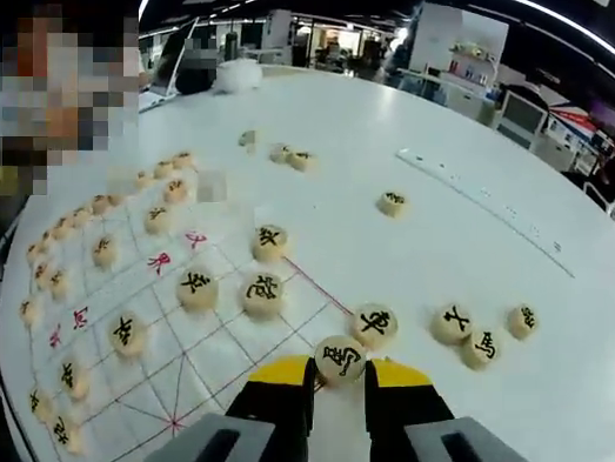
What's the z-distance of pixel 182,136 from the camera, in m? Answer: 0.34 meters.
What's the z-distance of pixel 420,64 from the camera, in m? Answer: 3.31 meters.
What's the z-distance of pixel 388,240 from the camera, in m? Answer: 0.19 meters.
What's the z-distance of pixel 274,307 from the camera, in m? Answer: 0.14 meters.
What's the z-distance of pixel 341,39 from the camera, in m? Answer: 4.00 meters.
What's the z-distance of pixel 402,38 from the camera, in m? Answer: 3.35 meters.
